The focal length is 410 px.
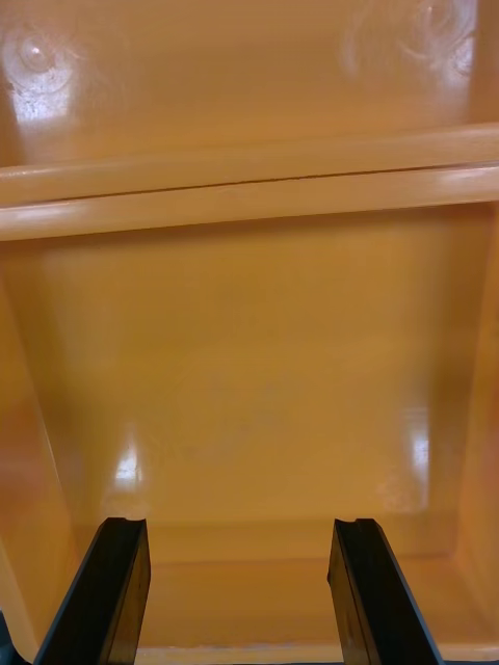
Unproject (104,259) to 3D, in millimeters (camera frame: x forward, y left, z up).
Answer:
(251, 83, 45)

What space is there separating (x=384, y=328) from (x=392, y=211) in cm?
7.2

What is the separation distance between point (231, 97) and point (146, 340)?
15.2 centimetres

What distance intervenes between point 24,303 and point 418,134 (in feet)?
0.786

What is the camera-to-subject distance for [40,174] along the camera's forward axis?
0.578 feet

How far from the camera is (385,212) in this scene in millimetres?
237

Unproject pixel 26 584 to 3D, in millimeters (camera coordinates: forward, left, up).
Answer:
(266, 141, -166)

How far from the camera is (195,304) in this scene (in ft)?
0.850

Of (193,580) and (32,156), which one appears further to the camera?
(193,580)

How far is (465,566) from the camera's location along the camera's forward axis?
29.8cm

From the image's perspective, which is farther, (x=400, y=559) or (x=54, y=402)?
(x=400, y=559)

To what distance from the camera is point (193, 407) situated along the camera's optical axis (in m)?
0.283

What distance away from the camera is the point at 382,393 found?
0.906ft

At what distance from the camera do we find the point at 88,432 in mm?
292

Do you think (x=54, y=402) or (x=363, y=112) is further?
(x=54, y=402)

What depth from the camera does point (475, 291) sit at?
252 millimetres
